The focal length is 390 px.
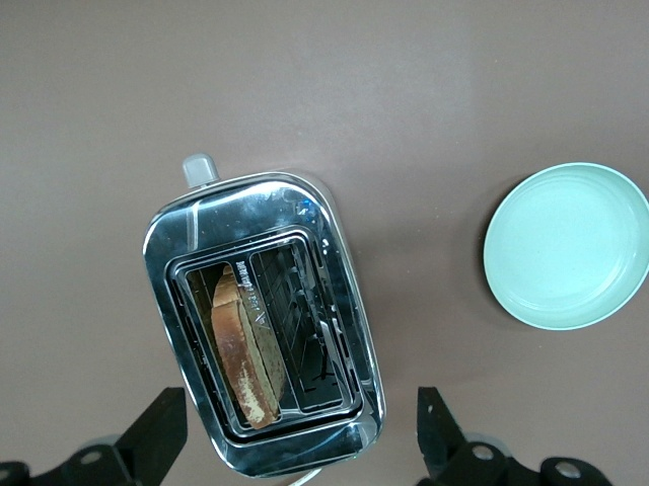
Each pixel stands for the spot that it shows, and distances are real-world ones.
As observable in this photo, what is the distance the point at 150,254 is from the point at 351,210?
0.801 ft

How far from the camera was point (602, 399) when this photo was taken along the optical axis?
1.686ft

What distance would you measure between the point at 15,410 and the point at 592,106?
821mm

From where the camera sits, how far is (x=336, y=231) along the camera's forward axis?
0.964ft

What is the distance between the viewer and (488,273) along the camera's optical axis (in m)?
0.460

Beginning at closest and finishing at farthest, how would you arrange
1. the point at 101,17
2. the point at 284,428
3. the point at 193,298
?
the point at 193,298
the point at 284,428
the point at 101,17

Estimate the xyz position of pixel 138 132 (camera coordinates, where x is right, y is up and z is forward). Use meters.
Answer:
(-0.221, 0.134, 0.454)

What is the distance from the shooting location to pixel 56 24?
43.3 cm

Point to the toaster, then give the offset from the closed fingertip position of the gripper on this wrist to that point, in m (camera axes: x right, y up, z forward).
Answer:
(335,305), offset (0.016, 0.018, 0.137)

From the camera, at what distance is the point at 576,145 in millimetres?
452

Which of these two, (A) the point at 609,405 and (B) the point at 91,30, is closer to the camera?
(B) the point at 91,30

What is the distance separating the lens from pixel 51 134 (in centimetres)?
45.5

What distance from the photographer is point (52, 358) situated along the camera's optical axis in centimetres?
51.0

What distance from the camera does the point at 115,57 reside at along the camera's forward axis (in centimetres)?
43.9

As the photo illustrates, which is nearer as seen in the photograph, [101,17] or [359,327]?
[359,327]

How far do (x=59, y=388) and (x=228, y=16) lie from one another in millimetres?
516

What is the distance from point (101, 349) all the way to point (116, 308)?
6.2 cm

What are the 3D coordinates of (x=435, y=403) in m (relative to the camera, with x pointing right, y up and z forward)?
(0.036, -0.053, 0.133)
